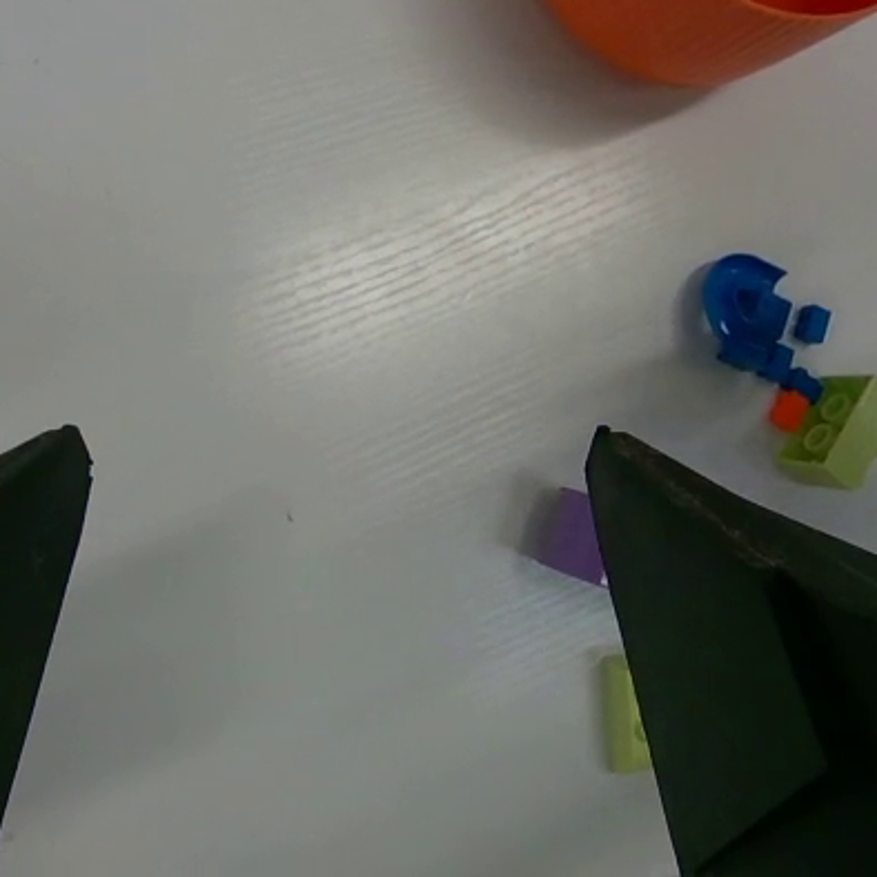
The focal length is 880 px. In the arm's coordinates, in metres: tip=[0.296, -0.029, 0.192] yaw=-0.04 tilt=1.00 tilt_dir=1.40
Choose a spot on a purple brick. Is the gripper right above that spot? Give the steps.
Purple brick: at (570, 542)
Spot straight below the gripper: (253, 448)
Offset right in the image: about 0.119 m
Offset up in the image: about -0.036 m
Image right, in the arm's axes = (cos(yaw), sin(yaw)) = (cos(-0.04), sin(-0.04)) = (0.999, -0.040)
Image up, in the arm's axes = (-sin(yaw), cos(yaw)) = (0.040, 0.999)
Move = offset right * image right + offset up * image up = 0.119 * (0.999, -0.040) + (-0.036) * (0.040, 0.999) = (0.117, -0.041) m
Goal = tip + move = (0.296, -0.029) + (0.117, -0.041) = (0.413, -0.070) m
Length of the move = sqrt(0.117^2 + (-0.041)^2) = 0.124 m
Lined up (within 0.02 m)? 0.124 >= 0.02, so no
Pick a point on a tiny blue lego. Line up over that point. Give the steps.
Tiny blue lego: at (813, 321)
Spot straight below the gripper: (253, 448)
Offset right in the image: about 0.248 m
Offset up in the image: about 0.054 m
Image right, in the arm's axes = (cos(yaw), sin(yaw)) = (cos(-0.04), sin(-0.04)) = (0.999, -0.040)
Image up, in the arm's axes = (-sin(yaw), cos(yaw)) = (0.040, 0.999)
Move = offset right * image right + offset up * image up = 0.248 * (0.999, -0.040) + 0.054 * (0.040, 0.999) = (0.250, 0.044) m
Goal = tip + move = (0.296, -0.029) + (0.250, 0.044) = (0.546, 0.015) m
Length of the move = sqrt(0.250^2 + 0.044^2) = 0.254 m
Already lined up (within 0.02 m)? 0.254 >= 0.02, so no
